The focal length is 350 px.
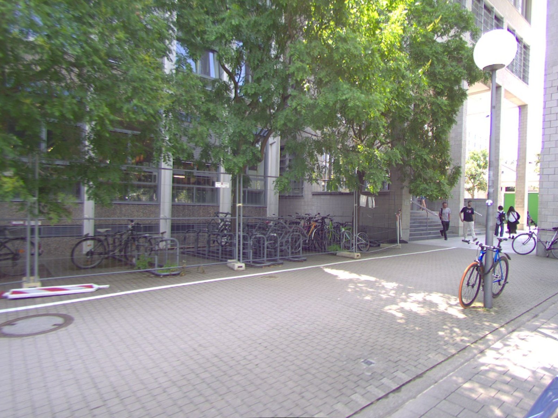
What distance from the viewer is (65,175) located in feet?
18.4

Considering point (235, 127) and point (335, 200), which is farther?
point (335, 200)

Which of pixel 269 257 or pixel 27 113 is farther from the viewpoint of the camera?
pixel 269 257

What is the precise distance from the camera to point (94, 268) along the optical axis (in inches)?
286

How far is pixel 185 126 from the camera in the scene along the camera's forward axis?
6.93 m

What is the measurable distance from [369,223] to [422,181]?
21.5 ft

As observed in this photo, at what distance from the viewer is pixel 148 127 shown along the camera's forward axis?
238 inches

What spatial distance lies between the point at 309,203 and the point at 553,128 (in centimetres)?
1099

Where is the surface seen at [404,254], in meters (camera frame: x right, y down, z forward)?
(3.62, 1.28, 9.90)

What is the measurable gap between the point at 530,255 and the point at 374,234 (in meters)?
6.15

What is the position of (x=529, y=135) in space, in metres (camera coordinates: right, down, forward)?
(18.09, -5.11, 24.41)

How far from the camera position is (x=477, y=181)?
37.5 metres

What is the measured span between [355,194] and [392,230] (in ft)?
21.2

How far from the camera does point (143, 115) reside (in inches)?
221

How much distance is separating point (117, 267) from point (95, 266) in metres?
0.56

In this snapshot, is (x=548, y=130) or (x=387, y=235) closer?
(x=548, y=130)

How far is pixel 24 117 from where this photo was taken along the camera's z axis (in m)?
4.67

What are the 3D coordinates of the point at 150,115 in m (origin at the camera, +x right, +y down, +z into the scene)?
(-2.24, -1.59, 6.12)

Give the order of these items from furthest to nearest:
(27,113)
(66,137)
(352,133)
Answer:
(352,133)
(66,137)
(27,113)

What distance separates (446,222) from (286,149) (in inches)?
452

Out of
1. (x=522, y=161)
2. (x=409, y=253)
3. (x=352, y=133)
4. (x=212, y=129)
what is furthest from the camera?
(x=522, y=161)

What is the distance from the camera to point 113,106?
5.32 meters

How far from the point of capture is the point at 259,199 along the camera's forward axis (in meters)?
17.8
